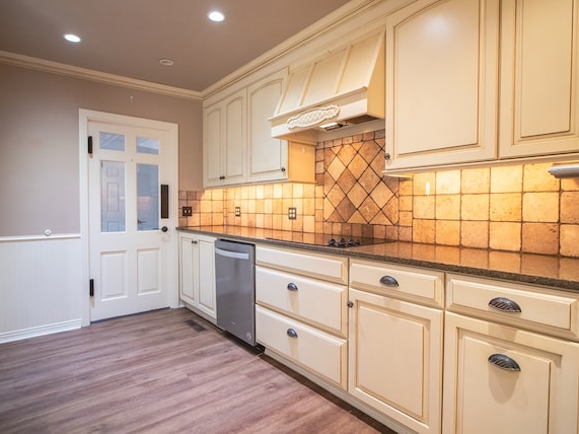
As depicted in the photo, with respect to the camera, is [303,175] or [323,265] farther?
[303,175]

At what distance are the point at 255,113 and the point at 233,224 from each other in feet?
4.90

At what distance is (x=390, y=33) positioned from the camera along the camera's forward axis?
6.41 feet

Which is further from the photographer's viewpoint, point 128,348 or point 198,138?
point 198,138

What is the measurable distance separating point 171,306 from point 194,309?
1.12 feet

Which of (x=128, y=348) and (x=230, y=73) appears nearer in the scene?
(x=128, y=348)

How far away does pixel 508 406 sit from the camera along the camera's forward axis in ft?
4.13

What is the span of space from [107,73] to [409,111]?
2.98m

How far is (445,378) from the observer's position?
4.76 feet

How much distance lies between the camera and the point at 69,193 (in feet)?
10.4

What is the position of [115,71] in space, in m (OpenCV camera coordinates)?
(-1.71, -1.42, 3.26)

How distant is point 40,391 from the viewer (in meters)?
2.11

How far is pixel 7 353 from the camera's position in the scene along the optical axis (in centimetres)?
267

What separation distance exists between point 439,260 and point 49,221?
331 cm

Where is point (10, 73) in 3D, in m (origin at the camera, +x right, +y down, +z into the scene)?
(-2.45, -1.26, 2.91)

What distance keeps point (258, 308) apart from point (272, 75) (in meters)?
1.98

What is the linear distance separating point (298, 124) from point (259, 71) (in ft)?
3.52

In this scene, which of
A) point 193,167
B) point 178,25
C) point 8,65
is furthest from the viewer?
point 193,167

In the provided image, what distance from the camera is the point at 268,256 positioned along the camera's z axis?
2.44 metres

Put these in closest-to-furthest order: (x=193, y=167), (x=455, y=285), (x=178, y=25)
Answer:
(x=455, y=285) → (x=178, y=25) → (x=193, y=167)

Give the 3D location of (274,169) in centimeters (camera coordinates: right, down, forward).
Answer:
(-13, -41, 288)

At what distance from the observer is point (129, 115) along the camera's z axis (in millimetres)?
3516

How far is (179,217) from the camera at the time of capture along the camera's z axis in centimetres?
388
